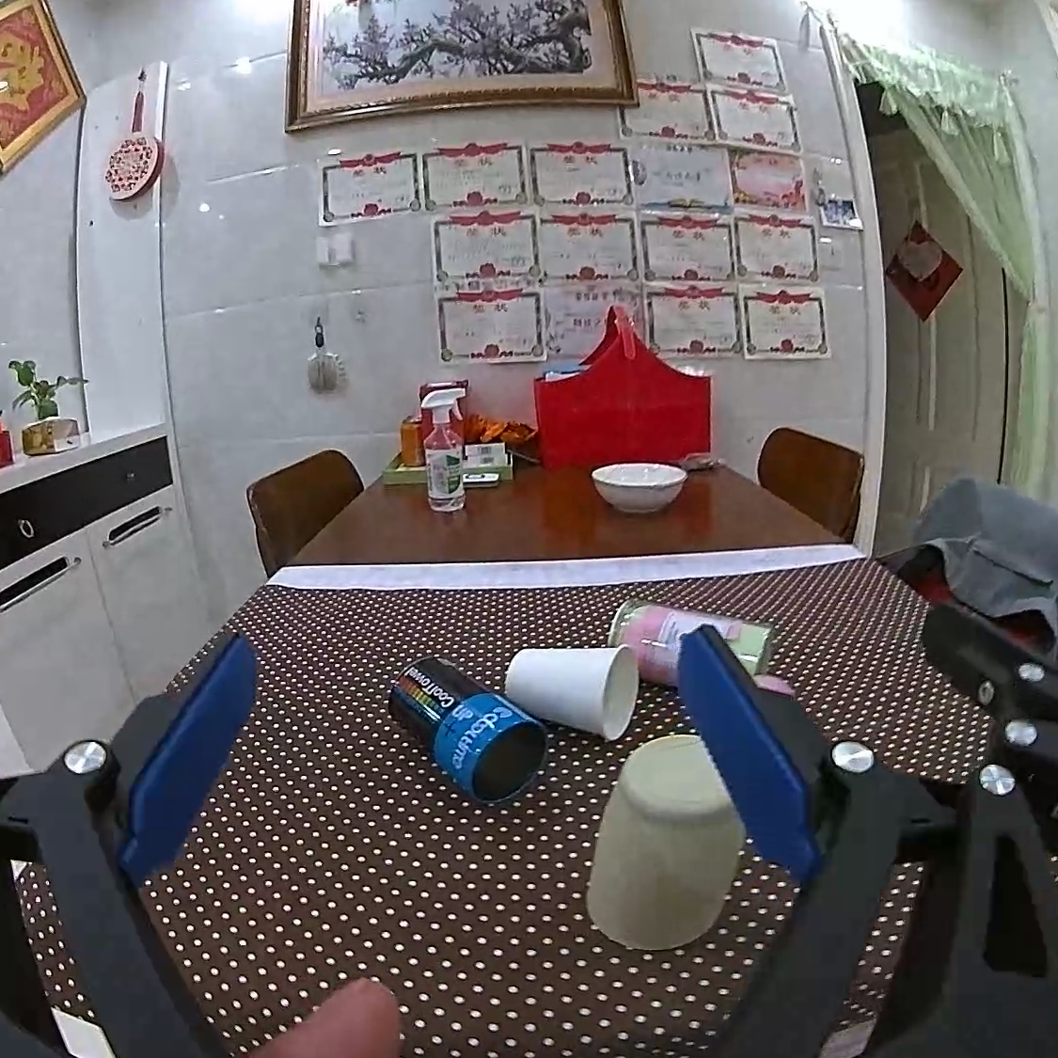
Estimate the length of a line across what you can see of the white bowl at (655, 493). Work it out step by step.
Real span ≈ 14.8 cm
Edges: (596, 488), (681, 488)
Span in pixels = 681 − 596 = 85 px
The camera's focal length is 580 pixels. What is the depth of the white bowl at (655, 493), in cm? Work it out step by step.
Distance = focal length × real span / span in pixels = 580 × 14.8 / 85 = 101.0 cm
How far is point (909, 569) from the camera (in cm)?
69.9
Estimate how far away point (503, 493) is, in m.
1.149
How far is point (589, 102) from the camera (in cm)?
128.8
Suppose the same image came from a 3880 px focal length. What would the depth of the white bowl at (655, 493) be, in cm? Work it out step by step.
Distance = focal length × real span / span in pixels = 3880 × 14.8 / 85 = 675.6 cm
